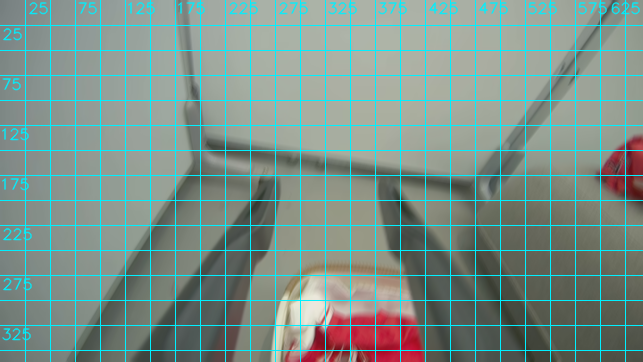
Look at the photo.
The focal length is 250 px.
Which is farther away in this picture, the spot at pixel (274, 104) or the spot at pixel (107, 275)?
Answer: The spot at pixel (274, 104)
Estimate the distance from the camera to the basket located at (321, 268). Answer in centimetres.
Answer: 41.2 cm
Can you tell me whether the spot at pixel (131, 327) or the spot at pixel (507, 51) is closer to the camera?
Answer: The spot at pixel (131, 327)
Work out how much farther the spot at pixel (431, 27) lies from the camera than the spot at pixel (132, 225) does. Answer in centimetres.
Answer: 15.2 cm
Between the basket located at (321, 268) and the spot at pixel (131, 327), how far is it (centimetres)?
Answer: 35.4 cm
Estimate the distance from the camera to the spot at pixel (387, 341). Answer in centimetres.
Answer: 35.3 cm
